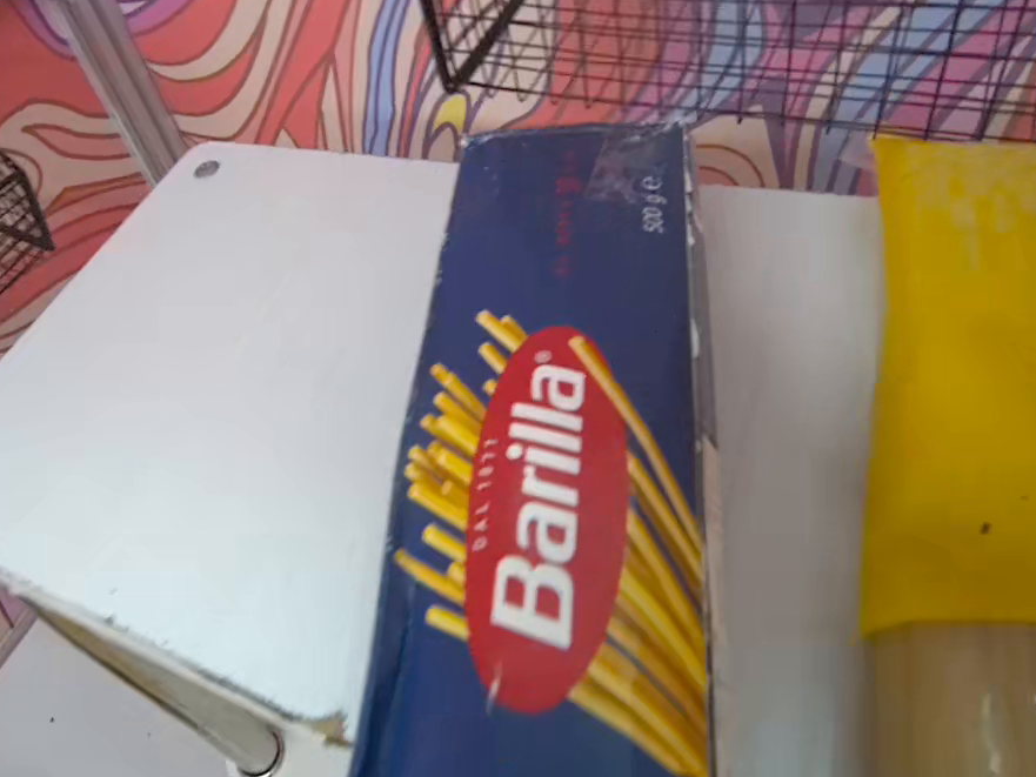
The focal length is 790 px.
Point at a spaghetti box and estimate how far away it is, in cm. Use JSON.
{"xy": [565, 254], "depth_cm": 20.6}
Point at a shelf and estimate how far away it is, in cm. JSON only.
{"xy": [188, 401], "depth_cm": 26.7}
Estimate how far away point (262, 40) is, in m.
0.601
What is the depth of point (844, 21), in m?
0.396
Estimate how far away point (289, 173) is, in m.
0.338
